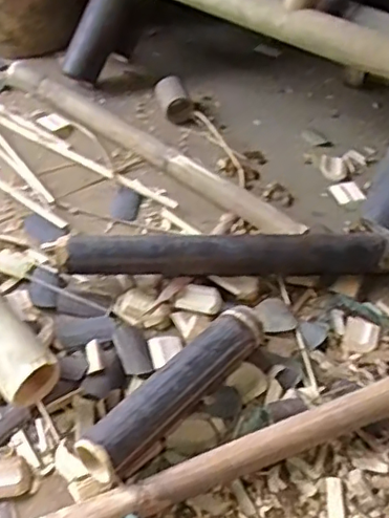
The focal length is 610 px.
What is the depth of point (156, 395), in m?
0.659
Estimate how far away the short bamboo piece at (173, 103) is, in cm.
110.9
